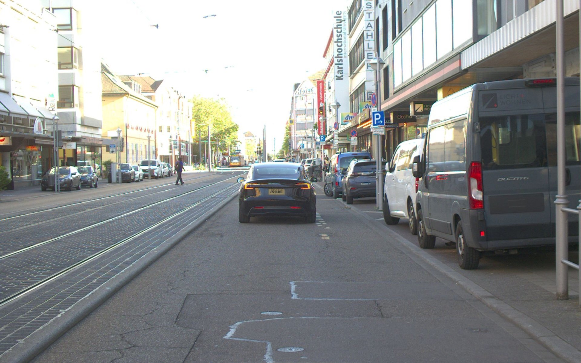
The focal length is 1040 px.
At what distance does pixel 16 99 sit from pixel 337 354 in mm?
57843

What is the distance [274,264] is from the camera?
14.8m

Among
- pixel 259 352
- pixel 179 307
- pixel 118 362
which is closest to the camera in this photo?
pixel 118 362

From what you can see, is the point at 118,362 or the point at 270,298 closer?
the point at 118,362

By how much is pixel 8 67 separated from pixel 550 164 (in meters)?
54.9

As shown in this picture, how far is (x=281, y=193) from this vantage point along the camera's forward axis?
2337cm

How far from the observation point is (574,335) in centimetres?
883

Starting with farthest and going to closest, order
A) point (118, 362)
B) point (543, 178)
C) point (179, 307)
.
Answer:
1. point (543, 178)
2. point (179, 307)
3. point (118, 362)

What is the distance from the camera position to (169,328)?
366 inches

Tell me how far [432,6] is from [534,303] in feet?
114

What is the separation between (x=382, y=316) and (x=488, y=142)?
12.1 ft

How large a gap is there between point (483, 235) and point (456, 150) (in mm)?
1895

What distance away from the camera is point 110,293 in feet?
36.5

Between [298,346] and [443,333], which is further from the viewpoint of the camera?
[443,333]

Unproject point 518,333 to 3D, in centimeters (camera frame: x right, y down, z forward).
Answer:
(205, 138, 924)

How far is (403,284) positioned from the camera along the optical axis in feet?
41.5

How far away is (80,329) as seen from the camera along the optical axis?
364 inches

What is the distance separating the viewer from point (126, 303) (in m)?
10.7

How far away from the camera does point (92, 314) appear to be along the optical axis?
986 centimetres

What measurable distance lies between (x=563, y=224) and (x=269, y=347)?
3836 mm

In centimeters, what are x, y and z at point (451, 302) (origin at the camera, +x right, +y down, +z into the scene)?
(175, 133, 1112)

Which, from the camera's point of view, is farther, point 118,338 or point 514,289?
point 514,289

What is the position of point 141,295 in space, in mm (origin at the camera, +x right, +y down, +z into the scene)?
(-1626, 1295, 11435)
